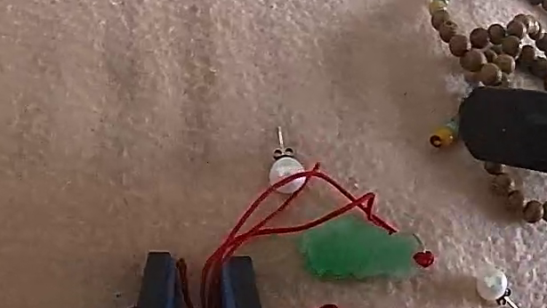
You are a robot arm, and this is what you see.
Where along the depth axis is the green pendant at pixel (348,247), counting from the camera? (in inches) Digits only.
5.0
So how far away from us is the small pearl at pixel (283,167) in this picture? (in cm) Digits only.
13.3
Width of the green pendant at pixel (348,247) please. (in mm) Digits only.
16
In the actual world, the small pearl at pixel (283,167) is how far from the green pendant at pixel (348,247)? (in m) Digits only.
0.025
